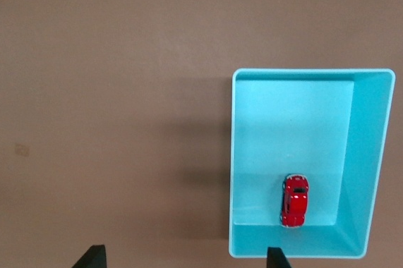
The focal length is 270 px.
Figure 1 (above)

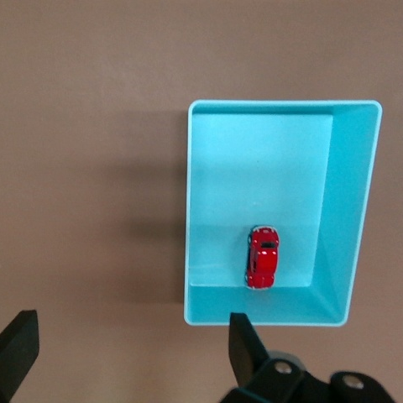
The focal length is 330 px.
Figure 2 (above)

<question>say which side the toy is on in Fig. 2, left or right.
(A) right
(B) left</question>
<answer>A</answer>
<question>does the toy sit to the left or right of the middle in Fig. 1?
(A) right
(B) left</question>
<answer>A</answer>
